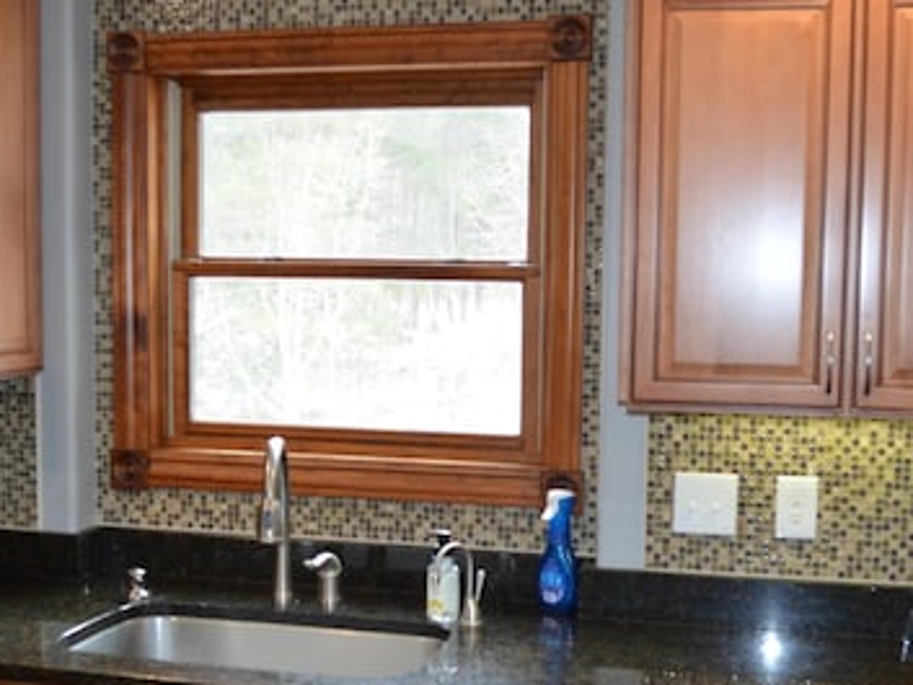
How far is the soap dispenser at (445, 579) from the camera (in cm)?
250.8
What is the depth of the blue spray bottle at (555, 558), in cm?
253.1
